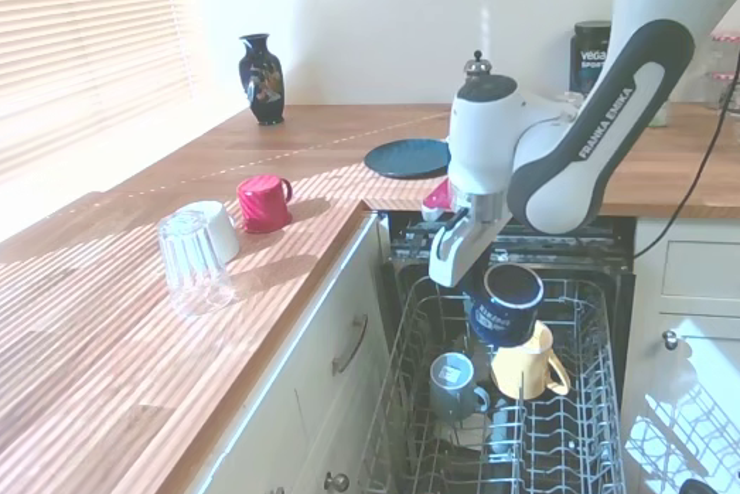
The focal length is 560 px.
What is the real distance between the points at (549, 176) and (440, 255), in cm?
19.7
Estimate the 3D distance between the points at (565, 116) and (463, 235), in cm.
19.4
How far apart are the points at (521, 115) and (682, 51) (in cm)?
19.5
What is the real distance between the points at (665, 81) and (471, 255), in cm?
34.7
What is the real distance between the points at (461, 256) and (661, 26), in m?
0.368
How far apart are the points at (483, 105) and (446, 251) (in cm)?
19.4
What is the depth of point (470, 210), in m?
0.719
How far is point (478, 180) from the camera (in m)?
0.692
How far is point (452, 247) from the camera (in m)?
0.702
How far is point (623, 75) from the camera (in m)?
0.520
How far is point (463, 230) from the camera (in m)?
0.718
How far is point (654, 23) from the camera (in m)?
0.507
